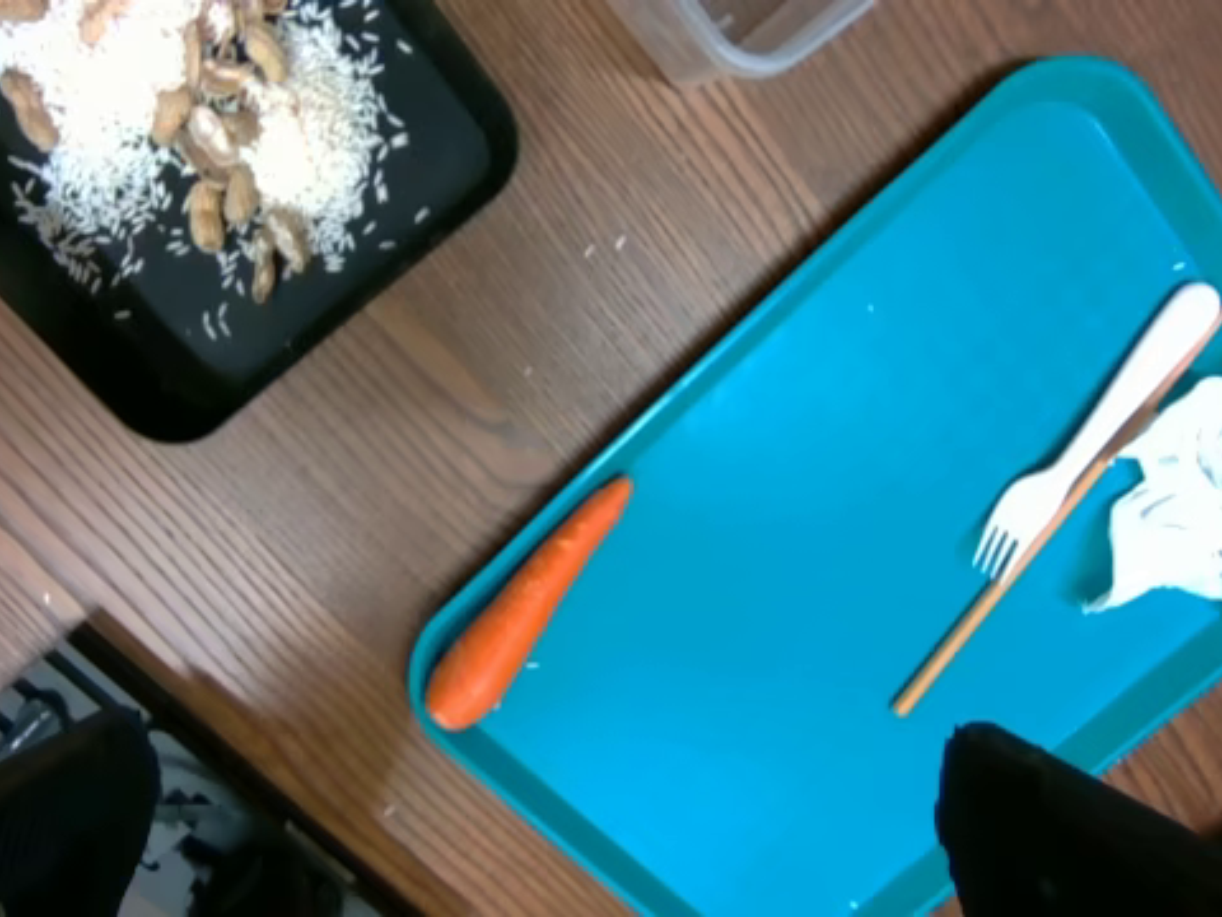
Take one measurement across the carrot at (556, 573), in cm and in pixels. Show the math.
Real size: about 13.5 cm
Edge pixels: (435, 722), (630, 483)
Size in pixels = sqrt((630 - 435)^2 + (722 - 483)^2) = 308 px
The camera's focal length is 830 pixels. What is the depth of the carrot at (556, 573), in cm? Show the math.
Depth = focal length * real size / size in pixels = 830 * 13.5 / 308 = 36.4 cm
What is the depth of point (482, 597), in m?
0.369
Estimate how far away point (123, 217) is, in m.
0.323
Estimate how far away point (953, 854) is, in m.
0.093
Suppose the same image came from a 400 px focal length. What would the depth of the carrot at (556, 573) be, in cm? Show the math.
Depth = focal length * real size / size in pixels = 400 * 13.5 / 308 = 17.5 cm
